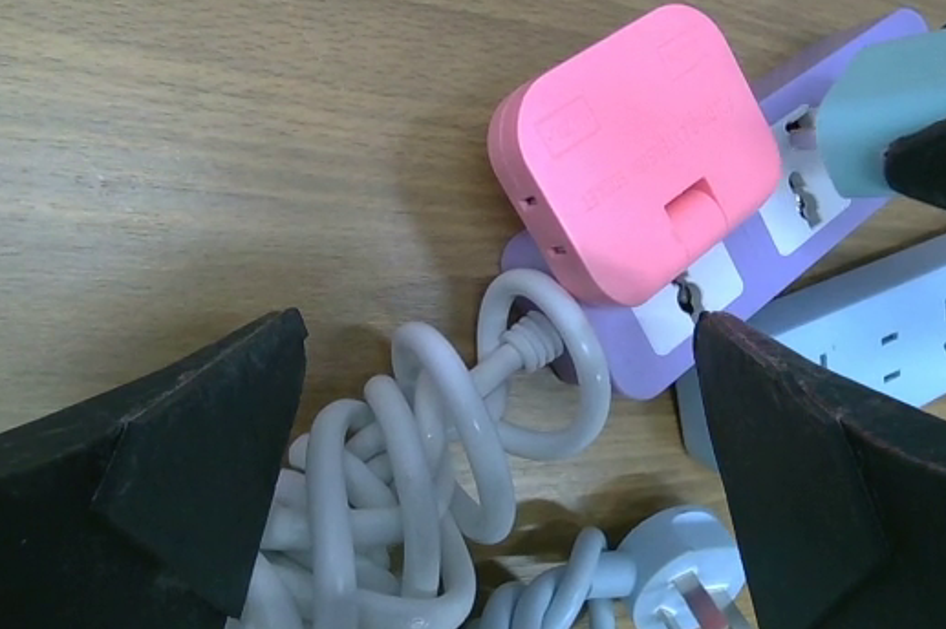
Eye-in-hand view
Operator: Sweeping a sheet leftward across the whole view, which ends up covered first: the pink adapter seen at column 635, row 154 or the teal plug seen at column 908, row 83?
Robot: the teal plug
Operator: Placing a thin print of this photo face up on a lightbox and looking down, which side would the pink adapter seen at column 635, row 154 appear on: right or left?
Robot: right
